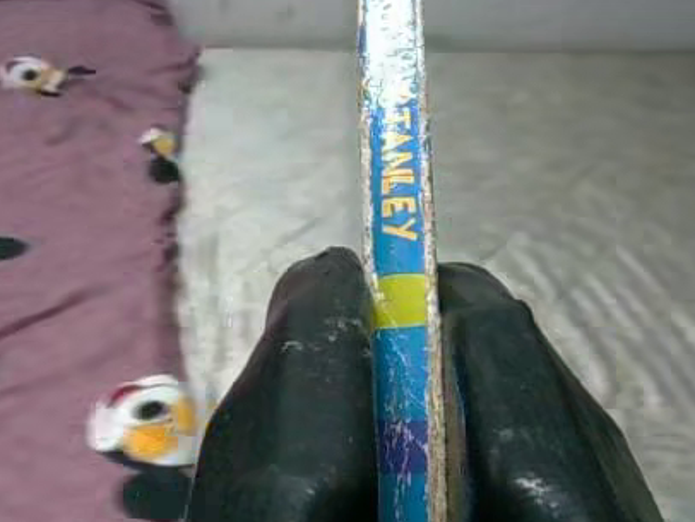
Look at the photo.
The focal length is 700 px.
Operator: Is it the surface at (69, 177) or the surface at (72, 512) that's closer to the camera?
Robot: the surface at (72, 512)
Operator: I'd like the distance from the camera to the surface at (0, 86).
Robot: 1027 millimetres
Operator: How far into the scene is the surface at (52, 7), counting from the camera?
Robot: 1174 millimetres
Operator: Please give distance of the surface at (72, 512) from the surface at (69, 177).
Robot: 486 millimetres
